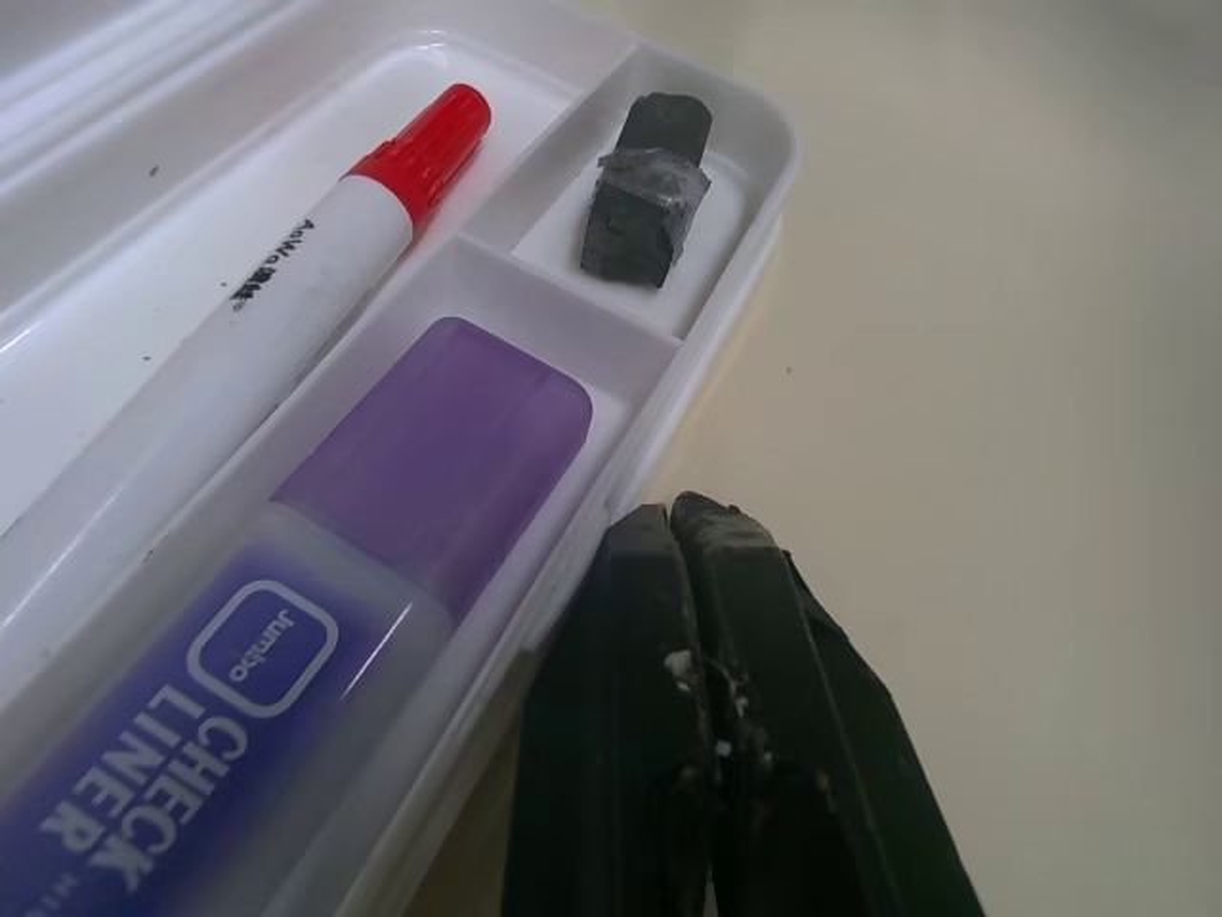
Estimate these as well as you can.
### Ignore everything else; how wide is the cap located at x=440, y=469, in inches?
~1 in

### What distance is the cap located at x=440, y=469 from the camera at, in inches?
~3 in

